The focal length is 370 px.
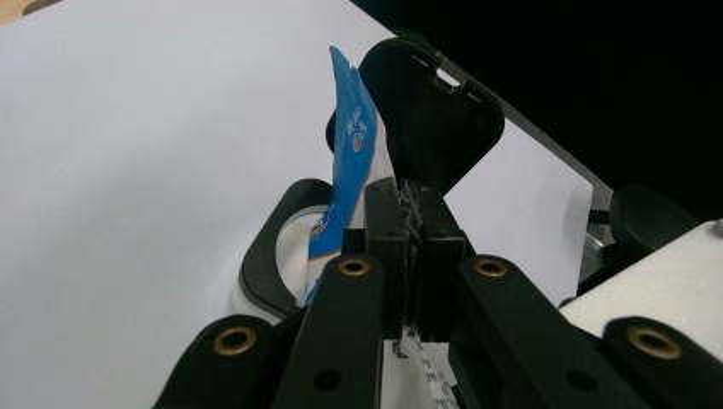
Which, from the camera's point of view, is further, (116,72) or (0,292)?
(116,72)

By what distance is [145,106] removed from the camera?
0.892 feet

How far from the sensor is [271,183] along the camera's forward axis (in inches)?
11.18

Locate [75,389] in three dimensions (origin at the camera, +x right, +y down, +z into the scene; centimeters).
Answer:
(-14.8, 9.6, 19.0)

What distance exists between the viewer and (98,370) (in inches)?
7.73

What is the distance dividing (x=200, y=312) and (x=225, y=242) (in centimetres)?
4.8

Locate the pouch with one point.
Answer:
(345, 171)

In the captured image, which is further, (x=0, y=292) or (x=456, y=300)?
(x=0, y=292)

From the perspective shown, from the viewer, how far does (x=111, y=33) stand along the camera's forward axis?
0.29 metres

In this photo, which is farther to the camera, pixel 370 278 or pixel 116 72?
pixel 116 72

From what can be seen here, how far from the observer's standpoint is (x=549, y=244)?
1.220 ft

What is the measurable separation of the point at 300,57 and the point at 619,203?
13.12 inches

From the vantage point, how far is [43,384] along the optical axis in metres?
0.19

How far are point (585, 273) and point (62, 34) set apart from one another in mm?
518

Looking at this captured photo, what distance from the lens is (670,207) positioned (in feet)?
1.24

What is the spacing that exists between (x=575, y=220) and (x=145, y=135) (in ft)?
1.37

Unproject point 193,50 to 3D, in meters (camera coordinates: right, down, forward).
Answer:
(-0.141, -0.130, 0.309)

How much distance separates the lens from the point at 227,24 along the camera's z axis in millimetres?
335
